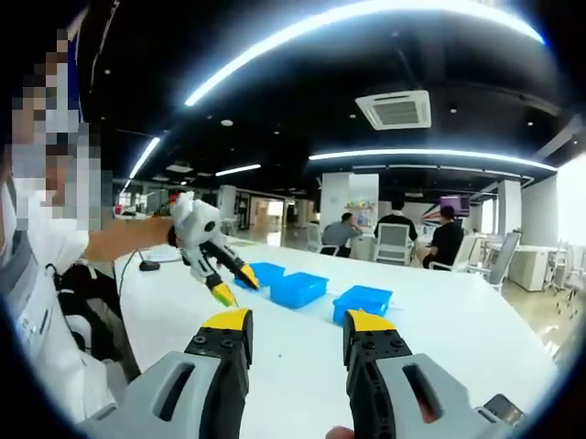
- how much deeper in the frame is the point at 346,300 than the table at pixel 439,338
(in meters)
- 0.19 m
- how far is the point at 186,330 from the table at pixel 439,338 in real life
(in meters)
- 0.56 m
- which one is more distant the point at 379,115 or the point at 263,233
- the point at 263,233
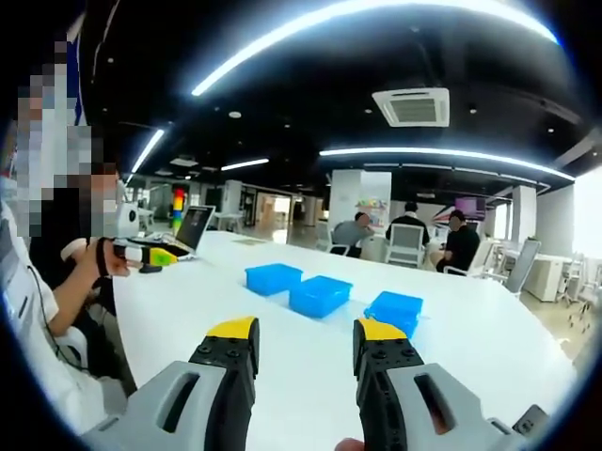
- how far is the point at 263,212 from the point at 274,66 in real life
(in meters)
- 3.32 m
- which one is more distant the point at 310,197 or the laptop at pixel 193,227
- the point at 310,197
